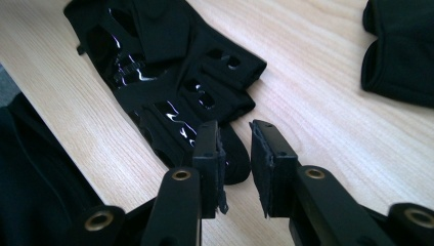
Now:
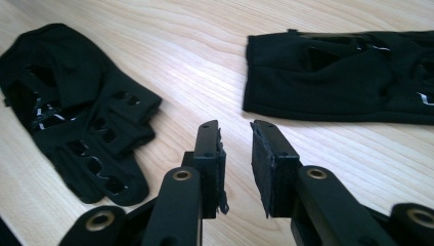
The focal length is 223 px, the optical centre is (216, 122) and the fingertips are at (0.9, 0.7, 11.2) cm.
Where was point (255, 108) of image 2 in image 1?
[383, 87]
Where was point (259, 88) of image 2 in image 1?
[394, 64]
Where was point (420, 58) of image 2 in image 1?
out of view
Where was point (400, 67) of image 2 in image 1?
out of view
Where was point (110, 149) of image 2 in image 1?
[208, 115]
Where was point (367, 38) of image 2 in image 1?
out of view
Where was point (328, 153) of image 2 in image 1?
out of view
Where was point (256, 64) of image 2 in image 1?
[390, 32]
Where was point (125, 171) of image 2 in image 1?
[225, 144]
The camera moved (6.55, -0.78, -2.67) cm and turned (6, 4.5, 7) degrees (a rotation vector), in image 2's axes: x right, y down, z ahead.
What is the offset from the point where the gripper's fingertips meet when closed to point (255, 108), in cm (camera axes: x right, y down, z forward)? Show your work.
Match in image 1: (383, 87)
Lens distortion: small
With the camera's turn undone = (383, 87) rotated by (-6, -4.5, -7) degrees = (351, 94)
Disparity in x = 351 - 255 = 96 px
Pixels from centre = 351 - 216 = 135 px
Depth = (focal length * move right - pixels from centre * move ahead) / disparity = (223 * 6.55 - 135 * (-2.67)) / 96 = (1460.65 - (-360.45)) / 96 = 1821.1 / 96 = 19.0 cm
Right of the camera = (x - centre x) * depth / focal length = (255 - 216) * 19.0 / 223 = 3.3 cm
Down from the camera = (y - centre y) * depth / focal length = (108 - 122) * 19.0 / 223 = -1.2 cm
Offset = (right, down, depth) - fingertips = (3.3, -1.2, 19.0) - (0.9, 0.7, 11.2) = (2.4, -1.9, 7.8) cm
Between the fingers? no
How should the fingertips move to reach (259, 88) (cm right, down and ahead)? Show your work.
Match in image 1: (394, 64)
Lens distortion: small
With the camera's turn undone = (394, 64) rotated by (-6, -4.5, -7) degrees = (357, 72)
Disparity in x = 357 - 259 = 98 px
Pixels from centre = 357 - 216 = 141 px
Depth = (focal length * move right - pixels from centre * move ahead) / disparity = (223 * 6.55 - 141 * (-2.67)) / 98 = (1460.65 - (-376.47)) / 98 = 1837.12 / 98 = 18.7 cm
Right of the camera = (x - centre x) * depth / focal length = (259 - 216) * 18.7 / 223 = 3.6 cm
Down from the camera = (y - centre y) * depth / focal length = (88 - 122) * 18.7 / 223 = -2.9 cm
Offset = (right, down, depth) - fingertips = (3.6, -2.9, 18.7) - (0.9, 0.7, 11.2) = (2.7, -3.6, 7.5) cm
Between the fingers? no
